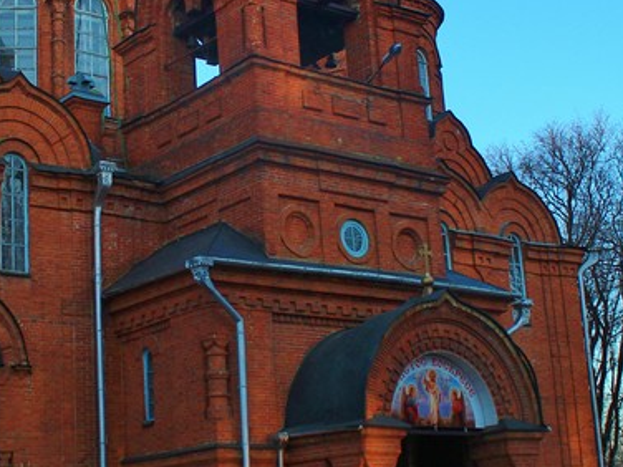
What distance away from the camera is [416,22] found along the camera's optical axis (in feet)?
75.1

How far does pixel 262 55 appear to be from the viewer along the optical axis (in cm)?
1727

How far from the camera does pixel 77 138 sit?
1792 cm

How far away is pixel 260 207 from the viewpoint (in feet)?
55.4

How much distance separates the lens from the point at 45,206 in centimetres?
1744

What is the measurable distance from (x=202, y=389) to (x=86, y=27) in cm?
983

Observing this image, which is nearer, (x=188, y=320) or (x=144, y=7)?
(x=188, y=320)

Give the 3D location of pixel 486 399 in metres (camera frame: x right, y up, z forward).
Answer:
(2.18, -2.09, 16.92)

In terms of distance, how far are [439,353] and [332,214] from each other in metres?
2.45

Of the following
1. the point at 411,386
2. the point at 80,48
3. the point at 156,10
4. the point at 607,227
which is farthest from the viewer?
the point at 607,227

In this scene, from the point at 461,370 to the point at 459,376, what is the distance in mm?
86

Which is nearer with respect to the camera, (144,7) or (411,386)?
(411,386)

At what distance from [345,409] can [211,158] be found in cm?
424

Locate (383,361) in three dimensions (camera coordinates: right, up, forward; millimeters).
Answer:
(830, -1501, 15562)

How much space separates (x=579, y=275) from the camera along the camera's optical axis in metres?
24.5

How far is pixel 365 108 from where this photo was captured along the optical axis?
18.6 meters

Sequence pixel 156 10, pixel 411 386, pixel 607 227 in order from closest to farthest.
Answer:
pixel 411 386, pixel 156 10, pixel 607 227

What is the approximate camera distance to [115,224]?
1804 centimetres

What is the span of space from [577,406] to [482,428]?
6.83 metres

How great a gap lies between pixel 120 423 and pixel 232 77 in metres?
4.87

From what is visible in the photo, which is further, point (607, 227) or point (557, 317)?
point (607, 227)

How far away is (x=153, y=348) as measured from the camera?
16924mm

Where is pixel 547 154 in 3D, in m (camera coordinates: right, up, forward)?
(6.08, 2.06, 34.64)
